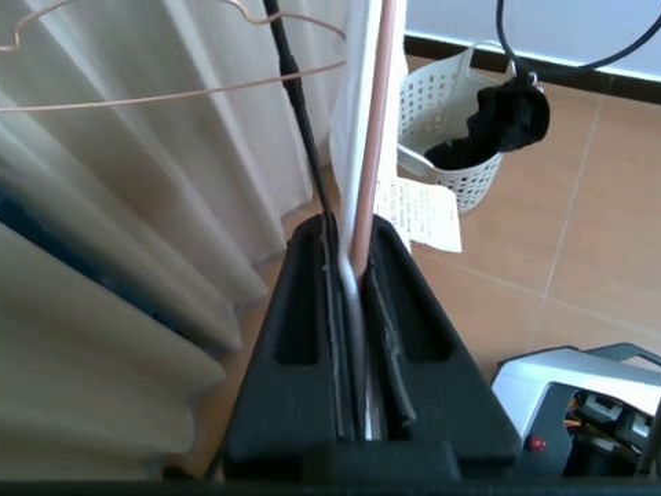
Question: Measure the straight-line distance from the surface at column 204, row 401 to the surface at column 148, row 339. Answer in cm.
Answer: 46.8 centimetres.

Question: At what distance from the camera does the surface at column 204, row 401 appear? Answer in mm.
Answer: 1298 millimetres.

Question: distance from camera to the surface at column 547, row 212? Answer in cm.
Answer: 145.3 centimetres.

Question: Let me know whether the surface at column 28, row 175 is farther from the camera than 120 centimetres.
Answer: No.

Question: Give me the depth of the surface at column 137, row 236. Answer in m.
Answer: 0.814 metres.

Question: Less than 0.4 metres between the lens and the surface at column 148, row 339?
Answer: No.

